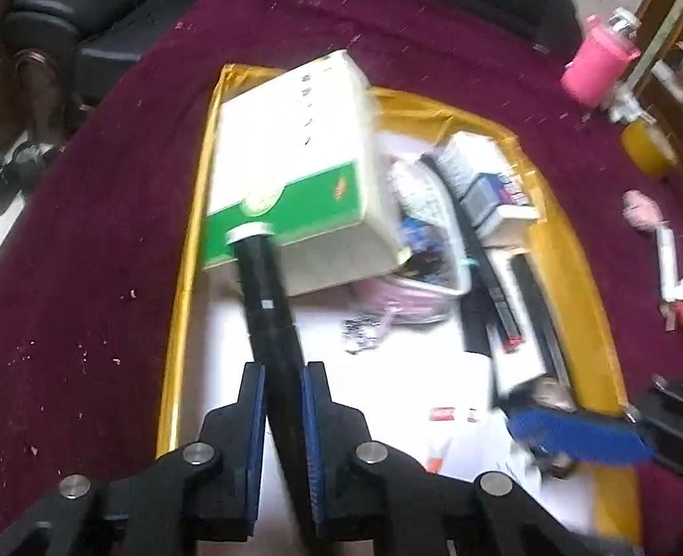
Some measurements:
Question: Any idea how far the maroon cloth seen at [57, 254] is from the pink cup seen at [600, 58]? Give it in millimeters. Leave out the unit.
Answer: 708

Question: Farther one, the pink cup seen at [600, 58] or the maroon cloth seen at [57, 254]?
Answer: pink cup

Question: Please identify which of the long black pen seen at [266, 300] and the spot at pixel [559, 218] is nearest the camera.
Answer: long black pen seen at [266, 300]

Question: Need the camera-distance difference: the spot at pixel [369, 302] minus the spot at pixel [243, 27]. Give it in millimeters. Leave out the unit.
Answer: -141

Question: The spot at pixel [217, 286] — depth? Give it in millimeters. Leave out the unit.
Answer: 172

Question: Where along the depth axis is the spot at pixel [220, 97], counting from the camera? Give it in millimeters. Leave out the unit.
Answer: 195

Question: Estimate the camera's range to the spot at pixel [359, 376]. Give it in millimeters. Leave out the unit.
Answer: 179

